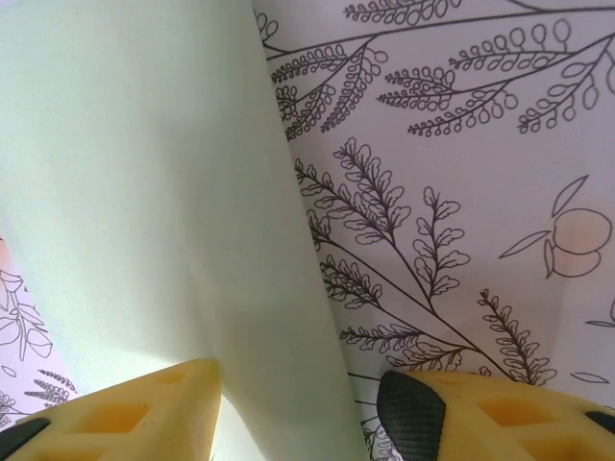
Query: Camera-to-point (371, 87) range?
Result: 6.8 centimeters
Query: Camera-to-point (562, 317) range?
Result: 7.3 centimeters
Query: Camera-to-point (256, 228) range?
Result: 7.6 centimeters
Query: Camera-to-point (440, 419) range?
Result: 7.0 centimeters
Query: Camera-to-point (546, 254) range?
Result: 7.0 centimeters
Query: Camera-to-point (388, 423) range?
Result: 8.6 centimeters
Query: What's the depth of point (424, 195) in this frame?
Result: 7.2 centimeters
